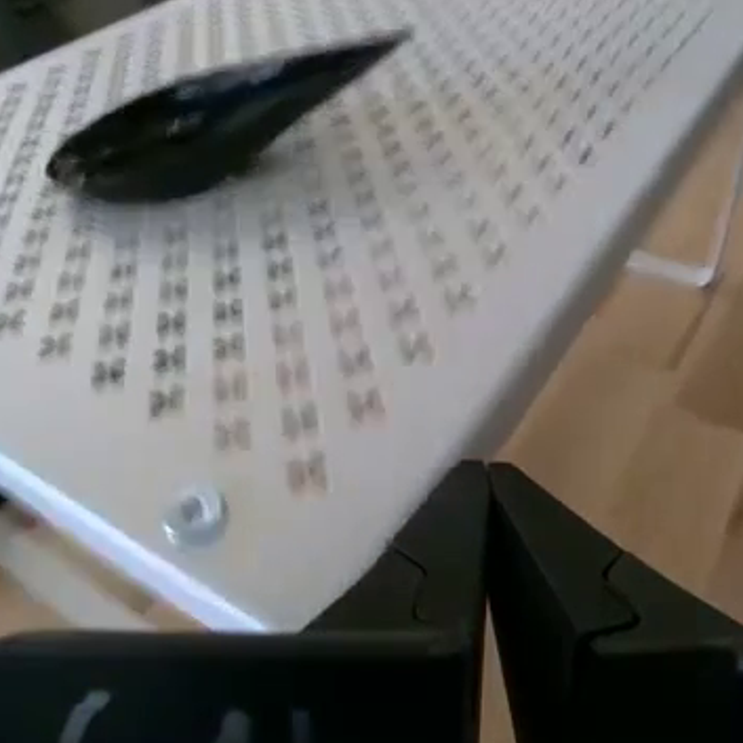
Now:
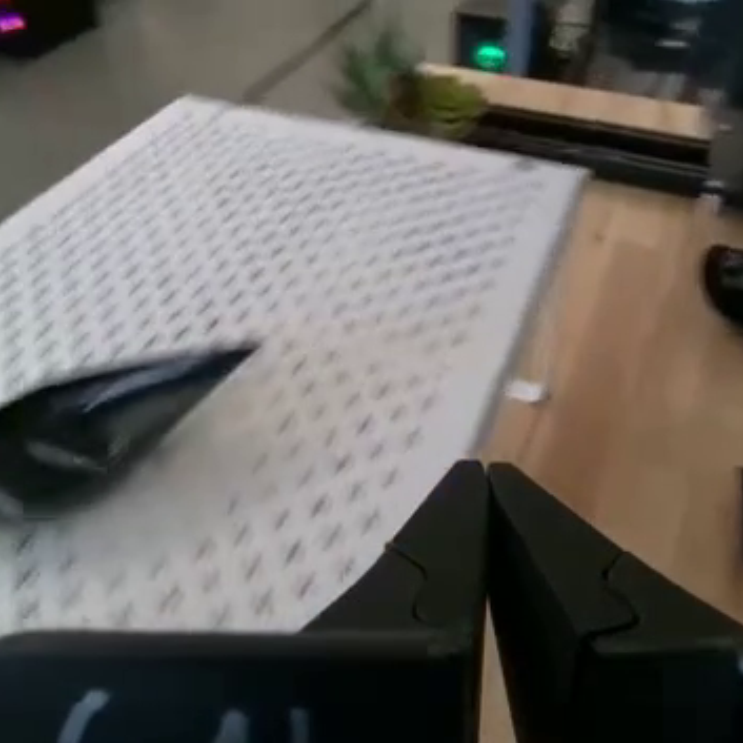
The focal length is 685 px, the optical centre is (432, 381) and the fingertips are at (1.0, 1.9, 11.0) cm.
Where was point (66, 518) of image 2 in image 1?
[167, 204]
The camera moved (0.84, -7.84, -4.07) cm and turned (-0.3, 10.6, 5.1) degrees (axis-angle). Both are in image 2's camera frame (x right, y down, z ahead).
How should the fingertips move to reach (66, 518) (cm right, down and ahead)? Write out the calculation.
Match in image 1: (167, 204)
Lens distortion: small
Without the rotation = (167, 204) rotated by (0.3, -10.6, -5.1) degrees = (-9, 215)
Disparity in y = 215 - 518 = -303 px
Pixels from centre = 215 - 381 = -166 px
Depth = (focal length · move down - pixels from centre · move ahead) / disparity = (685 · (-7.84) - (-166) · (-4.07)) / (-303) = (-5370.4 - 675.62) / (-303) = -6046.02 / (-303) = 20.0 cm
Right of the camera = (x - centre x) · depth / focal length = (66 - 432) · 20.0 / 685 = -10.7 cm
Down from the camera = (y - centre y) · depth / focal length = (518 - 381) · 20.0 / 685 = 4.0 cm
From the fingertips = (right, down, depth) - fingertips = (-10.7, 4.0, 20.0) - (1.0, 1.9, 11.0) = (-11.7, 2.1, 9.0) cm
Between the fingers? no
